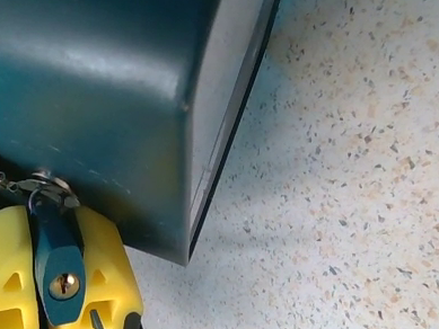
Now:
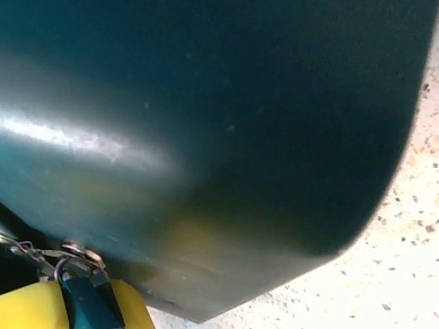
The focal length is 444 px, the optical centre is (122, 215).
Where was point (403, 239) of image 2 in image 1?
[349, 154]
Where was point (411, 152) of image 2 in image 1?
[347, 72]
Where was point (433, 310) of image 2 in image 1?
[378, 214]
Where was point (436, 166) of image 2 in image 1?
[366, 79]
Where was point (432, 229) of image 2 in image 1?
[369, 138]
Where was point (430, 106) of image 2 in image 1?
[356, 27]
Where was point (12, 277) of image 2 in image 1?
hidden
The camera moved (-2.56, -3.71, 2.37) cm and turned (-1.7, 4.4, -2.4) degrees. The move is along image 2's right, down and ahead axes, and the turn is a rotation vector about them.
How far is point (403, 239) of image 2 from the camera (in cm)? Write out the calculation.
Same point in image 1: (349, 154)
Lens distortion: small
Corrected for the turn = (349, 154) rotated by (1.7, -4.4, 2.4) degrees = (311, 151)
Shift in x = 311 - 403 = -92 px
Pixels from centre = 311 - 122 = 189 px
Depth = (focal length * move right - pixels from centre * move ahead) / shift = (444 * (-2.56) - 189 * 2.37) / (-92) = (-1136.64 - 447.93) / (-92) = -1584.57 / (-92) = 17.2 cm
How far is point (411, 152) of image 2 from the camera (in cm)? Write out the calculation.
Same point in image 1: (347, 72)
Lens distortion: small
Corrected for the turn = (347, 72) rotated by (1.7, -4.4, 2.4) degrees = (313, 71)
Shift in x = 313 - 411 = -98 px
Pixels from centre = 313 - 122 = 191 px
Depth = (focal length * move right - pixels from centre * move ahead) / shift = (444 * (-2.56) - 191 * 2.37) / (-98) = (-1136.64 - 452.67) / (-98) = -1589.31 / (-98) = 16.2 cm
